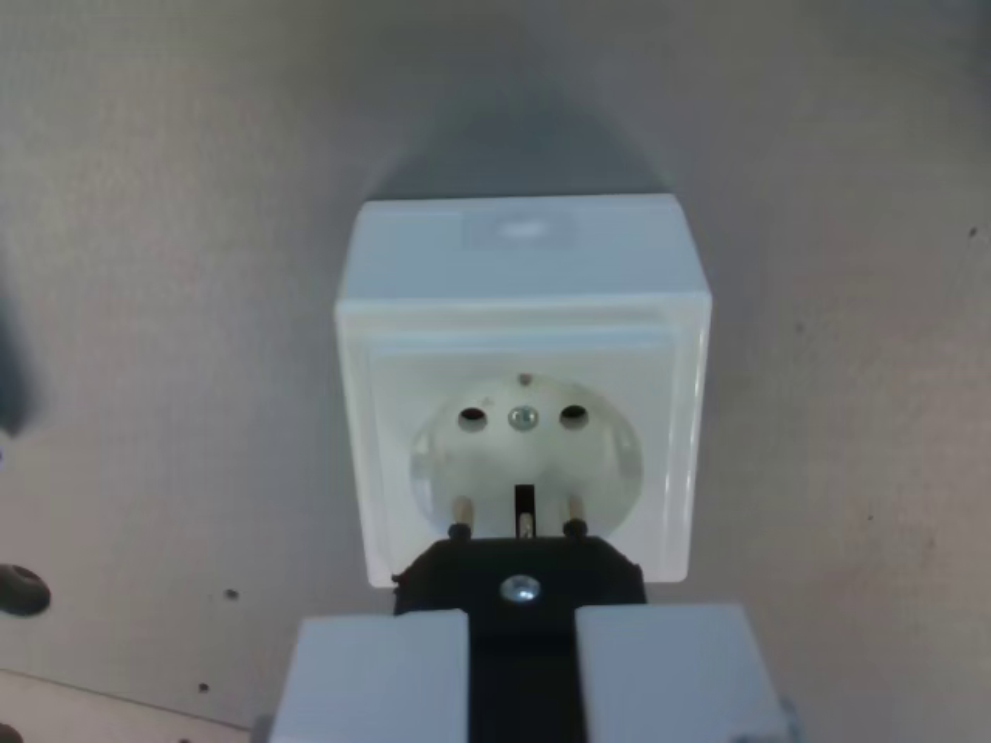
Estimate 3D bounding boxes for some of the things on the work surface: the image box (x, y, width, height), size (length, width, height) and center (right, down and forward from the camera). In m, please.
1. white power socket: [336, 195, 375, 392], [0.060, 0.058, 0.050], [0.005, 0.001, 0.181] m

